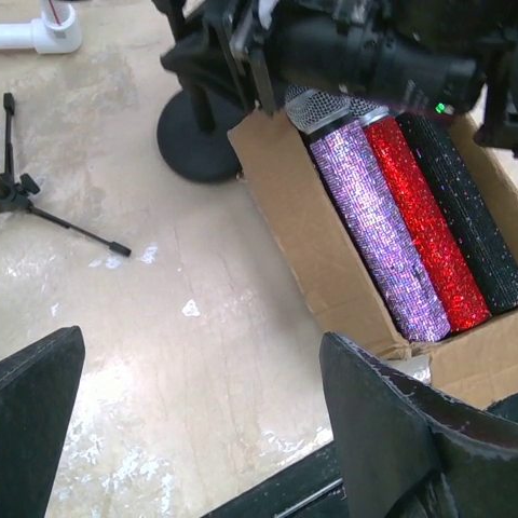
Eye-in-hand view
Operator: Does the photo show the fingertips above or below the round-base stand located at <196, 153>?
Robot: In the photo, the fingertips are below the round-base stand located at <196, 153>.
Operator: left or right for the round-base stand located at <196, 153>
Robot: In this image, the round-base stand located at <196, 153> sits on the gripper's left.
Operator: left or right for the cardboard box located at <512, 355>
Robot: In this image, the cardboard box located at <512, 355> sits on the gripper's right.
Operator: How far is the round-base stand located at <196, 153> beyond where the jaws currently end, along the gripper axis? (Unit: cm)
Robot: Along the tool axis, the round-base stand located at <196, 153> sits beyond the tool tip by 32.7cm.
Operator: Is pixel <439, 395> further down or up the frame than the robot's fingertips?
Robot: Pixel <439, 395> is further down in the frame.
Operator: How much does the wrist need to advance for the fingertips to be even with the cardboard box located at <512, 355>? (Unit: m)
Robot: For the fingertips to be even with the cardboard box located at <512, 355>, the arm must advance 0.103m.
